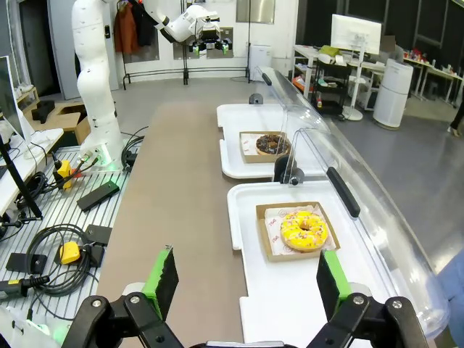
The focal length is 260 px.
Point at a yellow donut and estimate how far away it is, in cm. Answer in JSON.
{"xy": [303, 230], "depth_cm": 50.1}
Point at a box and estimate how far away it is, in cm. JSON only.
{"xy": [262, 209], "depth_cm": 54.3}
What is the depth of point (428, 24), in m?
3.266
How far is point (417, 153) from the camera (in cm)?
246.9
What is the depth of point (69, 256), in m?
0.586
